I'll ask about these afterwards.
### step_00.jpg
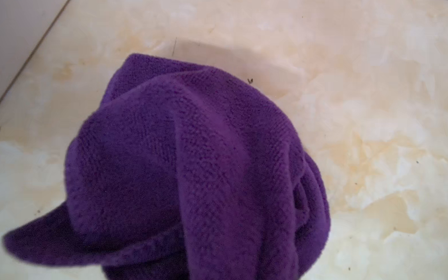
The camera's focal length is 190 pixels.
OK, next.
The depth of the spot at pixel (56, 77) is fifteen centimetres.
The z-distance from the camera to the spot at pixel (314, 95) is fourteen centimetres.
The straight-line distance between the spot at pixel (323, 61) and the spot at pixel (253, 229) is fourteen centimetres.
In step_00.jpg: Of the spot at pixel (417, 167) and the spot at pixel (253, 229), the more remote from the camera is the spot at pixel (417, 167).
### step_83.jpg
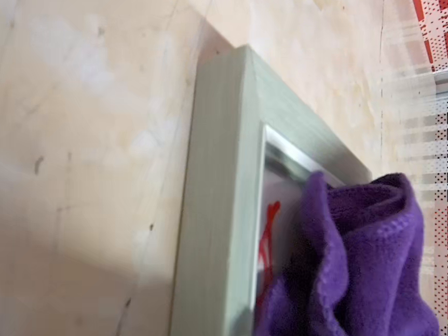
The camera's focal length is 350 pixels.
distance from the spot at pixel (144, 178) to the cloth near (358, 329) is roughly nine centimetres
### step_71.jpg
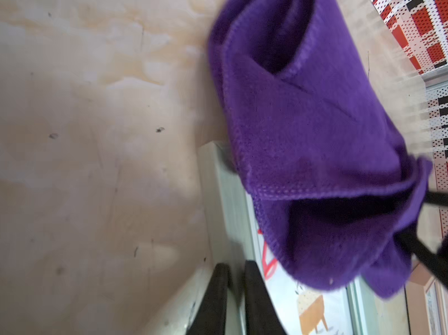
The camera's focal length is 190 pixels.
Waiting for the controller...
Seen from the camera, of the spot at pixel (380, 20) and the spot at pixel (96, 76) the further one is the spot at pixel (380, 20).
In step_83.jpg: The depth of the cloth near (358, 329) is twelve centimetres.
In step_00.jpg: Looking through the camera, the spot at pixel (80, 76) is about fifteen centimetres away.
